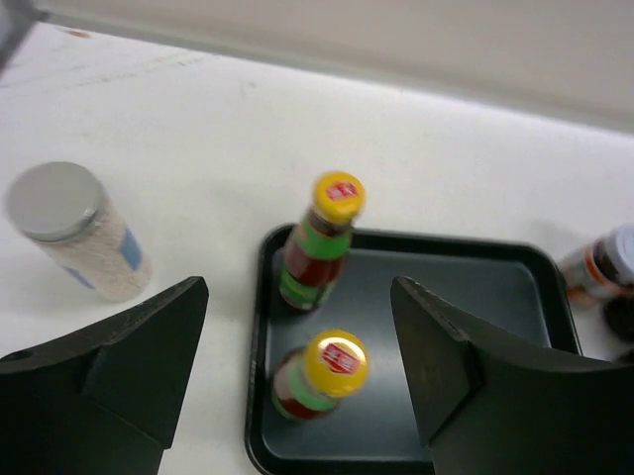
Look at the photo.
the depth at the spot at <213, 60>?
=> The picture puts the spot at <213, 60> at a depth of 53.7 cm.
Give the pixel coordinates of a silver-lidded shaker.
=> <84, 233>
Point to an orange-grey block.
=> I can't see the orange-grey block here.
